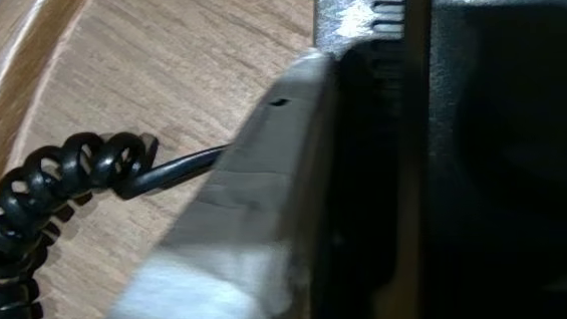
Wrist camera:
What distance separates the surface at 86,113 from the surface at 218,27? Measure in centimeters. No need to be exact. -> 5 cm
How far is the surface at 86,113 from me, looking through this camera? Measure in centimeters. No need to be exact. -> 21 cm
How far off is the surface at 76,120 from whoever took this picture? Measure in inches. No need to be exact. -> 8 in
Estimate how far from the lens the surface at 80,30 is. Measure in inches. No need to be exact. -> 8 in
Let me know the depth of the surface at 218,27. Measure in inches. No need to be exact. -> 8 in
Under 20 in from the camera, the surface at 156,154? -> yes
